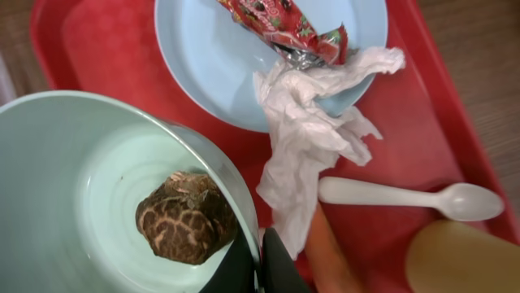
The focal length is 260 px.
For alignment with the pale green bowl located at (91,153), the direction of travel is left.
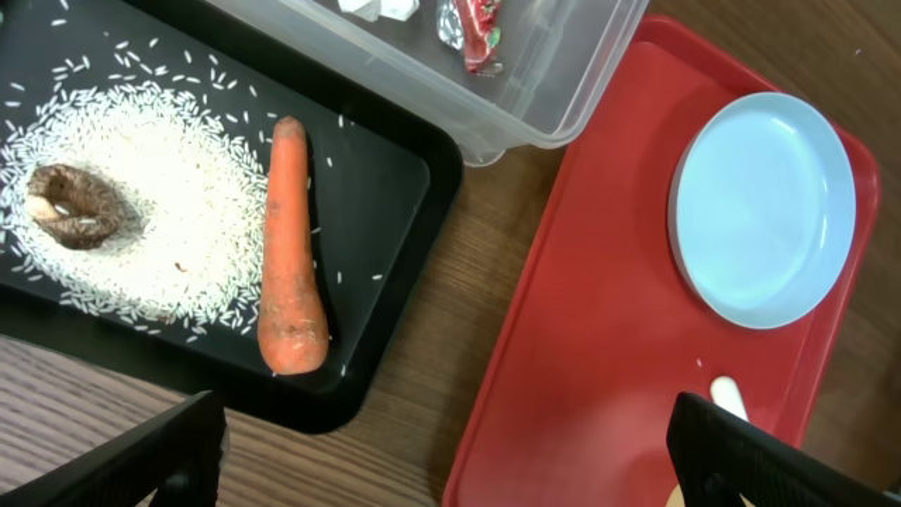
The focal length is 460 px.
For alignment with the light blue bowl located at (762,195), the direction of travel is right.
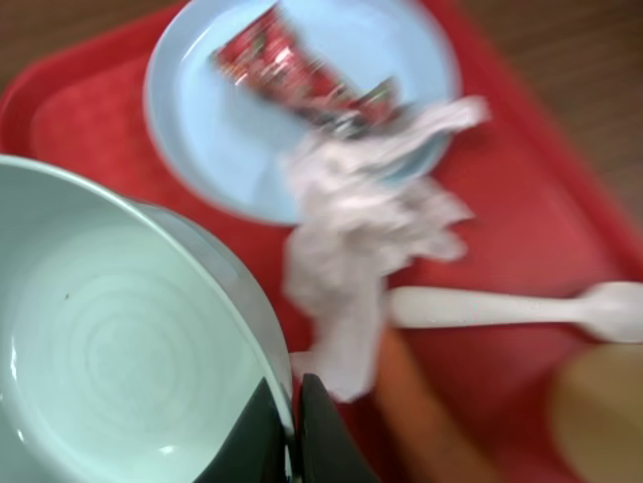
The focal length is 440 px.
For alignment with the pale green bowl located at (75,344), the direction of travel is left.
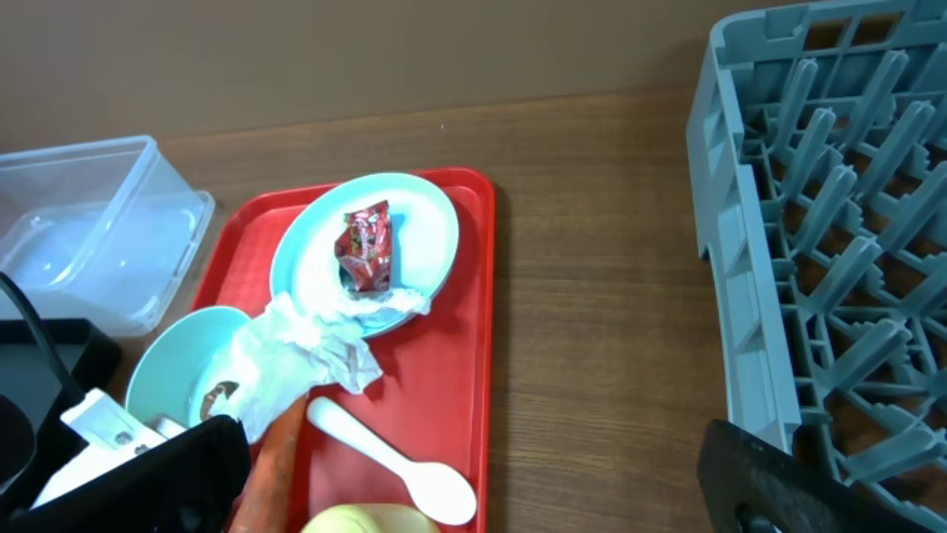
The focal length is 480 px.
For alignment with the pale blue plate located at (304,271), the direction of travel is left.
